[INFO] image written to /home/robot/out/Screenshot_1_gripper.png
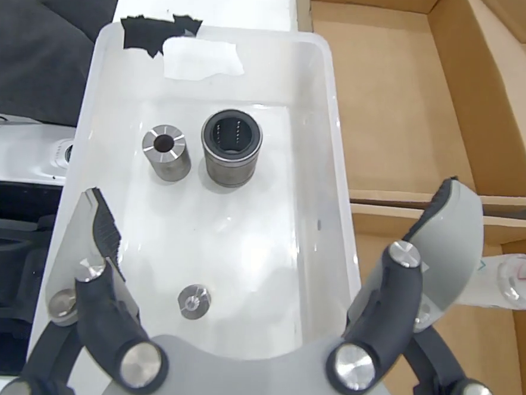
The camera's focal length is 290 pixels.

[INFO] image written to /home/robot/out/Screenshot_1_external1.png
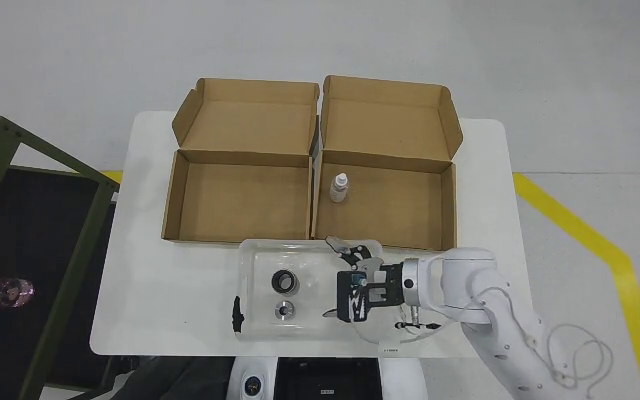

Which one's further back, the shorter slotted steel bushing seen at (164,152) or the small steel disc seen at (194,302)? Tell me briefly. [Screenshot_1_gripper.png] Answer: The shorter slotted steel bushing sits farther back.
